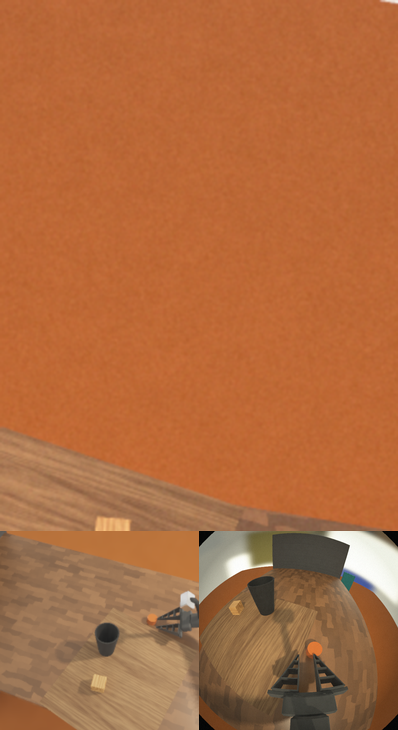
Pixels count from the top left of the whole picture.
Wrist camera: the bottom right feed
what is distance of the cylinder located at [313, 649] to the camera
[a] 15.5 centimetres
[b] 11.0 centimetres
[a] 15.5 centimetres
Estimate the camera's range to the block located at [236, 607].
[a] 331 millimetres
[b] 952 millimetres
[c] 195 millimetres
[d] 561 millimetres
[c] 195 millimetres
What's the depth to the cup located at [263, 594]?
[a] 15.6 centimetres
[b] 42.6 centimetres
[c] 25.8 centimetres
[a] 15.6 centimetres
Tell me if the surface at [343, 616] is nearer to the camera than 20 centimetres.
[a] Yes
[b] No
[b] No
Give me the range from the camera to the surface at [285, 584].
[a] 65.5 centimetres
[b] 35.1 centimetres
[b] 35.1 centimetres
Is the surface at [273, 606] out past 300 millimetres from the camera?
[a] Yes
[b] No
[b] No
